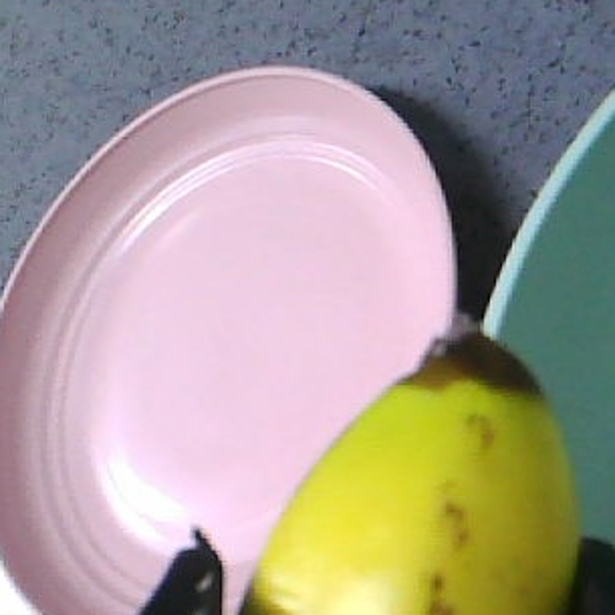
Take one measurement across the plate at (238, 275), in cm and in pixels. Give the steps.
Actual size: about 19.6 cm
Edges: (15, 583), (374, 97)
Size in the image = sqrt((374 - 15)^2 + (583 - 97)^2) = 604 px
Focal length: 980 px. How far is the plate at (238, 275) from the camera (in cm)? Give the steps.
Depth = focal length * actual size / size in the image = 980 * 19.6 / 604 = 31.8 cm
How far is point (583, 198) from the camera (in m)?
0.19
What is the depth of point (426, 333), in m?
0.29
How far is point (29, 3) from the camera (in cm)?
50.2
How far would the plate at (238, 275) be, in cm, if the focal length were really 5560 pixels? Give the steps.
Depth = focal length * actual size / size in the image = 5560 * 19.6 / 604 = 180.4 cm
